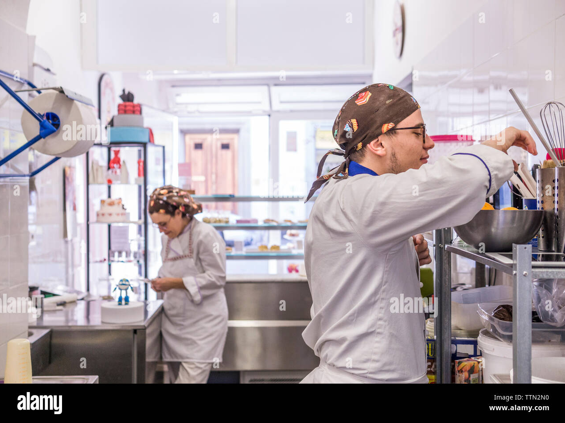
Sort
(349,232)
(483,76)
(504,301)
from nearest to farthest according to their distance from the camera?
(349,232) → (504,301) → (483,76)

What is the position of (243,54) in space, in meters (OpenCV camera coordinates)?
(-0.39, -1.54, 4.80)

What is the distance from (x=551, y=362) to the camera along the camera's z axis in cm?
124

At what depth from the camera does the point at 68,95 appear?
227cm

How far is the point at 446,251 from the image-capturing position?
1.57 metres

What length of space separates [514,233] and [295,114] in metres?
5.34

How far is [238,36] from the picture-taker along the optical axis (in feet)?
15.7

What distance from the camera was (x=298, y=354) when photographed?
3.73m

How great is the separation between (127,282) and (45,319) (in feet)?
1.62

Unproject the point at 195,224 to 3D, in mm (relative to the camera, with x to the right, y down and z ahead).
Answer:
(-581, 84, 3245)

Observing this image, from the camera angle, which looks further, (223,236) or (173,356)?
(223,236)

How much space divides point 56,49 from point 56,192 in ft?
4.18

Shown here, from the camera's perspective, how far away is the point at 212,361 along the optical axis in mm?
3088

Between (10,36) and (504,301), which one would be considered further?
(10,36)

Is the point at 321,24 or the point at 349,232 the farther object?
the point at 321,24

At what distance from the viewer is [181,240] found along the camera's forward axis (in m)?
3.22

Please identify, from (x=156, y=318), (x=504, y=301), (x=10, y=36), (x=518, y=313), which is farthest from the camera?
(x=156, y=318)

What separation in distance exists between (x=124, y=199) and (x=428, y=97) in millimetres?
3315

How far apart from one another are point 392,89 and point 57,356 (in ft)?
7.80

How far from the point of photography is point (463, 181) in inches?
40.9

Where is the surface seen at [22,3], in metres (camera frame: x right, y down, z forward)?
(-1.10, -0.88, 2.07)

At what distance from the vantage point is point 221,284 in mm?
3137

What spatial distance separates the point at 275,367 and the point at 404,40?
2.90m
